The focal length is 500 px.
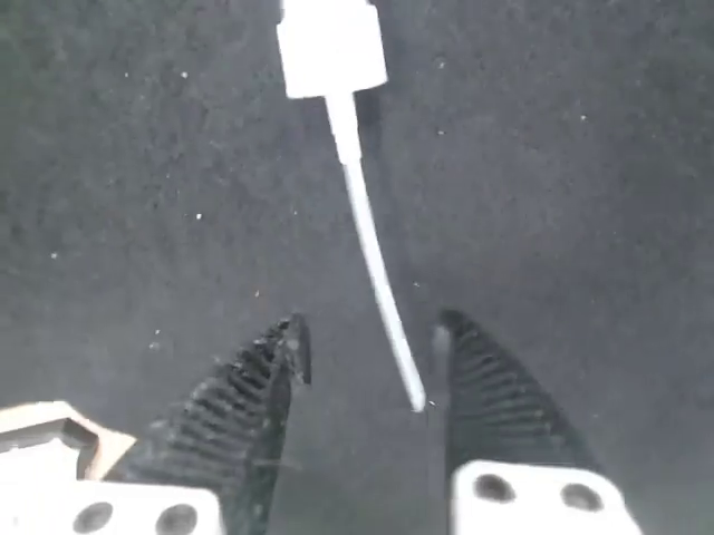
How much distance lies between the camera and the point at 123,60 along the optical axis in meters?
0.133

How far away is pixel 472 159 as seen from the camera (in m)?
0.145

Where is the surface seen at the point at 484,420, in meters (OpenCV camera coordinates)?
(0.022, 0.029, 0.095)

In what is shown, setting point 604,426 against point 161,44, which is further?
point 604,426

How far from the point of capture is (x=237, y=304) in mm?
161

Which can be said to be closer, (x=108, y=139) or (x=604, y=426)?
(x=108, y=139)

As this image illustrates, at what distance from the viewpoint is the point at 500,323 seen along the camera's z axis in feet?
0.548

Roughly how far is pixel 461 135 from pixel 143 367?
12.7 centimetres

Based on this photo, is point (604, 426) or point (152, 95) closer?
point (152, 95)

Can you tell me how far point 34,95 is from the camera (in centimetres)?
13.5

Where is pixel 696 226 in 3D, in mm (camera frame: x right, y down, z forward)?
(102, -13, 156)

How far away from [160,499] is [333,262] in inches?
3.64

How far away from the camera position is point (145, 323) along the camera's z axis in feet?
0.535

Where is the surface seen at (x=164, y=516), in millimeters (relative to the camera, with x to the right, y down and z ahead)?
(-29, 36, 73)

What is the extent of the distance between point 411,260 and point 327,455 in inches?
3.30

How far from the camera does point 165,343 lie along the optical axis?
166mm

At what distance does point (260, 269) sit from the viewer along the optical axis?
15.6 centimetres

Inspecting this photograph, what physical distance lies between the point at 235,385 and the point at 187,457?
19 mm

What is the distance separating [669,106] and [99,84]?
0.156 m

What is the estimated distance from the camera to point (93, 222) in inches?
5.88

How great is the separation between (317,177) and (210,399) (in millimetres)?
73
